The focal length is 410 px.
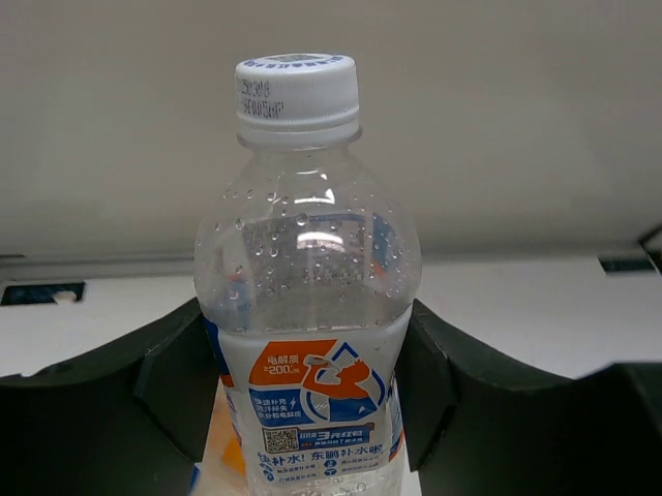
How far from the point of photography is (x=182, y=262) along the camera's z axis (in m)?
0.632

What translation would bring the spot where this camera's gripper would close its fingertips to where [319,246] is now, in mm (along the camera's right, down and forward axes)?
(4, -18, -50)

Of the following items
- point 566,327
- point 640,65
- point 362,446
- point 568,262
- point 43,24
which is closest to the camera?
point 362,446

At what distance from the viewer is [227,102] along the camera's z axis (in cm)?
42.3

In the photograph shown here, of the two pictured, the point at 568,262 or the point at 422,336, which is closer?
the point at 422,336

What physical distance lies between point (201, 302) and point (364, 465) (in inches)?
2.83

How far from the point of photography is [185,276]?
0.621 metres

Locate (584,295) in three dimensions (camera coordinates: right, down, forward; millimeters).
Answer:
(448, 74, 689)

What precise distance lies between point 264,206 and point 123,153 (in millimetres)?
433

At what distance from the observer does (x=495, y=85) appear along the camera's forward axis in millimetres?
438

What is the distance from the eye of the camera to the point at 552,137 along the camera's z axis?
1.691 ft

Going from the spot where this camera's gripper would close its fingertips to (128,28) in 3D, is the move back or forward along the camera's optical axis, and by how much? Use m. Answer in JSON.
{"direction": "forward", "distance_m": 0.198}

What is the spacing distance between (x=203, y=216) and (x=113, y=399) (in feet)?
1.745

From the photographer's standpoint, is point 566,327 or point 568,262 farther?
point 568,262

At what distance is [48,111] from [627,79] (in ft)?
2.040

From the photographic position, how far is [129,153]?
46.6cm

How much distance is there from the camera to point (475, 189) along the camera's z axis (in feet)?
1.941

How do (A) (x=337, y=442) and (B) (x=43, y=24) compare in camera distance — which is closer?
(A) (x=337, y=442)

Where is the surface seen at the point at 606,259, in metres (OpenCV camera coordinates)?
(0.520, 0.014, 0.737)

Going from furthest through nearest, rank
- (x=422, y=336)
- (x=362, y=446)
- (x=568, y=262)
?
(x=568, y=262), (x=362, y=446), (x=422, y=336)

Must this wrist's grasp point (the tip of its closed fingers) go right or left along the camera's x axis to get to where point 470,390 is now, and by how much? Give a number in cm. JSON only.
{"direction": "right", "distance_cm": 2.9}

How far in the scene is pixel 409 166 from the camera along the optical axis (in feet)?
1.760

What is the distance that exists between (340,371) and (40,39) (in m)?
0.410

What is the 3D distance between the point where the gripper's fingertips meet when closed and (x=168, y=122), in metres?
0.364

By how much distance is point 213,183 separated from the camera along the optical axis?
0.523 meters

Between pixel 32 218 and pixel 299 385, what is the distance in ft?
1.943

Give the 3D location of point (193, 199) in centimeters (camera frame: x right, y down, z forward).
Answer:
(-17.4, -7.0, 54.8)
